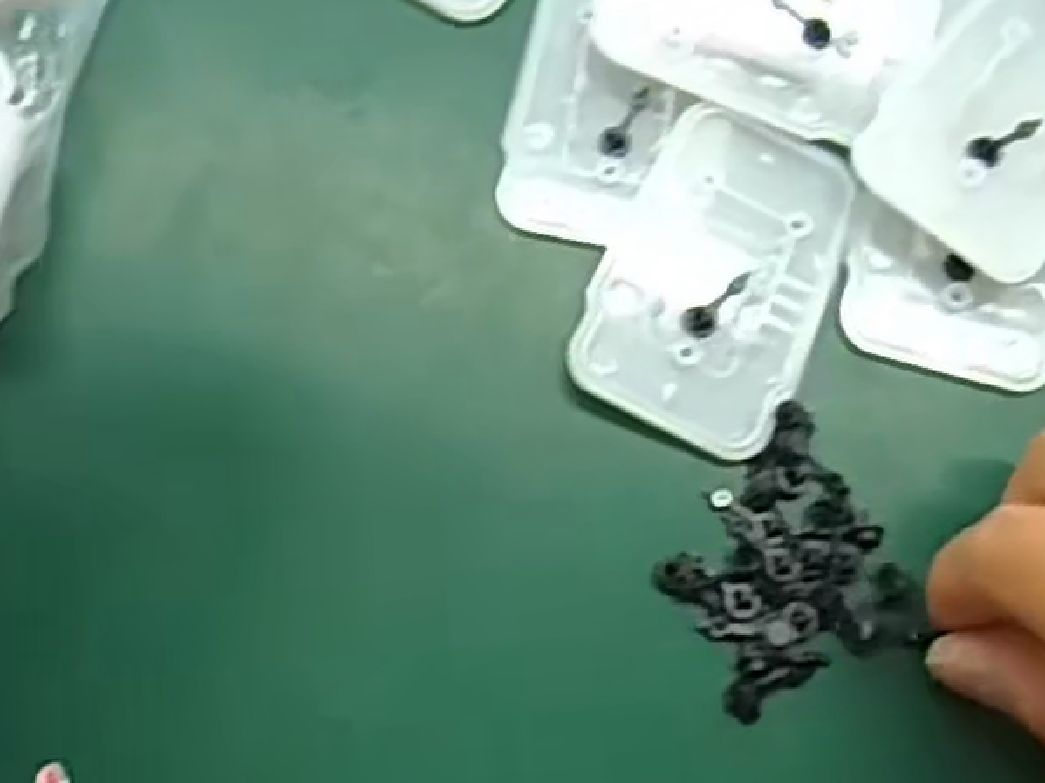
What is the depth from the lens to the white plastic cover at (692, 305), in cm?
26.1
